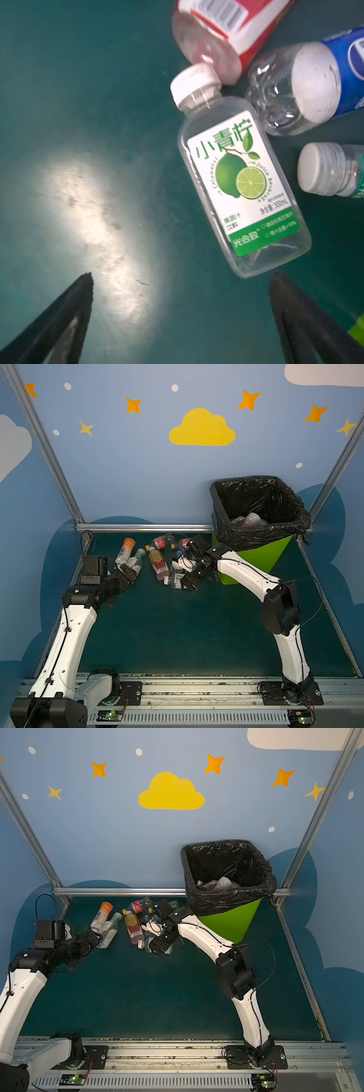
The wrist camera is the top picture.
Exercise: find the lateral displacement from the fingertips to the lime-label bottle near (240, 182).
Roughly 5.0 cm to the right.

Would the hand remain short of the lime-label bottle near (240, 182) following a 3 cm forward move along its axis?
Yes

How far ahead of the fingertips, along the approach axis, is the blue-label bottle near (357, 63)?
Something like 8.4 cm.

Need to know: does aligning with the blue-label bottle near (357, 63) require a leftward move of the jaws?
No

